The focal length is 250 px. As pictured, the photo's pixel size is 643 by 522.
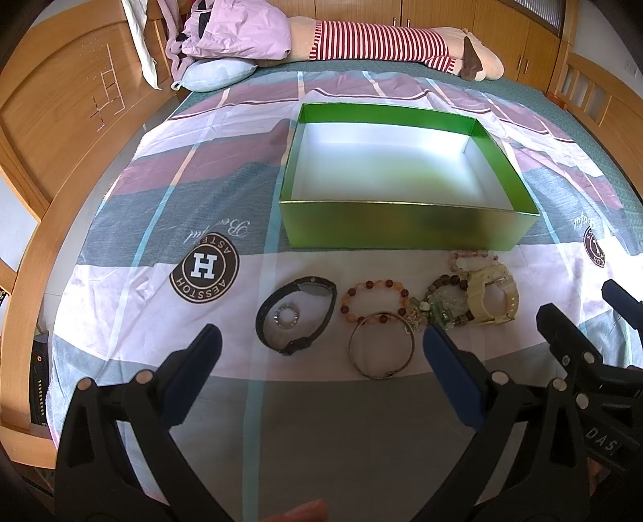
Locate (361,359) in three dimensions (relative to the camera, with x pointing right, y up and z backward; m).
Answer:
(0.034, -0.090, -0.200)

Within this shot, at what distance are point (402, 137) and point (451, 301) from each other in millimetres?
257

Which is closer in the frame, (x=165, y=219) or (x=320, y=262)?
(x=320, y=262)

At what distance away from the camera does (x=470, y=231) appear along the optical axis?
0.219 meters

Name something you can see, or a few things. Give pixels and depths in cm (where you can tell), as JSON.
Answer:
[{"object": "orange bead bracelet", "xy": [370, 285]}, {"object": "cream watch", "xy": [482, 289], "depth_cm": 19.2}, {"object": "black watch", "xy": [318, 287], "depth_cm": 23.8}, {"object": "small ring", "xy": [286, 317]}, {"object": "empty green box", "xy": [402, 233], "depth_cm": 23.0}, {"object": "pink bead bracelet", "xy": [476, 253]}]

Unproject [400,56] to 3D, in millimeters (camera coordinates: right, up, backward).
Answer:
(294, 743, -665)

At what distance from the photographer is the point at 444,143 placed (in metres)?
0.336

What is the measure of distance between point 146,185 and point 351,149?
362 millimetres

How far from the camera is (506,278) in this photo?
0.223 m

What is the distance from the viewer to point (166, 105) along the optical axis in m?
0.533

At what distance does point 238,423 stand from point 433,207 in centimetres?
25.3

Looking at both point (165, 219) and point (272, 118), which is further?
point (272, 118)

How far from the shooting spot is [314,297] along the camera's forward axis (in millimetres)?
233

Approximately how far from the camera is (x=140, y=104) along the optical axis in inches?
16.82

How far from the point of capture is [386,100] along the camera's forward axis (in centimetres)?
46.3

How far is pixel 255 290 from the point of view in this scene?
0.785ft

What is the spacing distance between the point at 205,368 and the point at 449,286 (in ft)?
0.759
